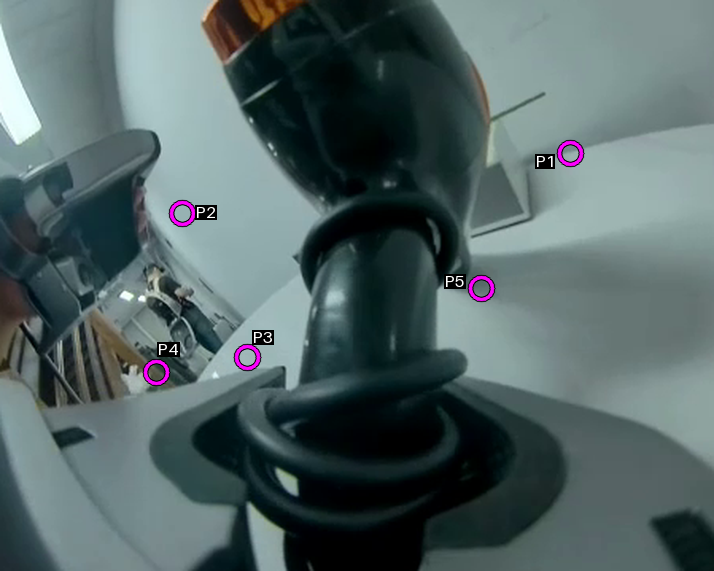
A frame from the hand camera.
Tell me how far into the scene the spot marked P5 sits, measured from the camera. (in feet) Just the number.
0.6

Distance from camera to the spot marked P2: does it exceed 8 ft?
No

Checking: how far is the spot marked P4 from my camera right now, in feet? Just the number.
8.3

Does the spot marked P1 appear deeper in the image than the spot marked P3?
No

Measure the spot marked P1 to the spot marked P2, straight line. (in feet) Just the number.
6.5

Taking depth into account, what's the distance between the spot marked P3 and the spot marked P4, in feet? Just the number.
10.8

